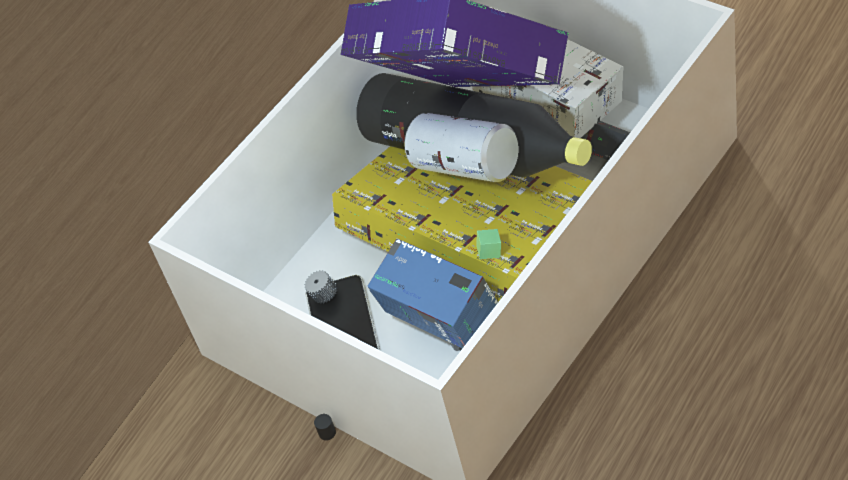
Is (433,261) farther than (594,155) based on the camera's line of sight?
No

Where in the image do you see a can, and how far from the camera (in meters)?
(461, 147), 1.797 meters

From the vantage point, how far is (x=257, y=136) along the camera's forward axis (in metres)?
1.855

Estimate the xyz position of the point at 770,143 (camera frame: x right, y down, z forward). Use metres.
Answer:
(0.434, -0.121, 2.006)

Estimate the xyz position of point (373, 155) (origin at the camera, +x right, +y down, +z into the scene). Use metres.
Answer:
(-0.066, -0.110, 2.081)

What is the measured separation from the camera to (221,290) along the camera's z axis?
68.88 inches

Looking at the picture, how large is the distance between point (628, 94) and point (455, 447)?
24.30 inches

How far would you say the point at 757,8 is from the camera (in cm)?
215.8

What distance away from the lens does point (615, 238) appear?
1816 mm

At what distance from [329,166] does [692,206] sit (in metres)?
0.452

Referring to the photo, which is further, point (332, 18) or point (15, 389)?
point (332, 18)

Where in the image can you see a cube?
[488,244]

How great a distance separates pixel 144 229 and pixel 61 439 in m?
0.502

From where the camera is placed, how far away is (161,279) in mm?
3177

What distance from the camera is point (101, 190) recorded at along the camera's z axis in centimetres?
335.8

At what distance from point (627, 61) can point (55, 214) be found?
5.482 ft

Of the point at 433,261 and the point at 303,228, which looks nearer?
the point at 433,261

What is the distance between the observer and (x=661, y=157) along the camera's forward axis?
6.032 feet

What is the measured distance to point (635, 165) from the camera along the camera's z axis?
178.4 cm
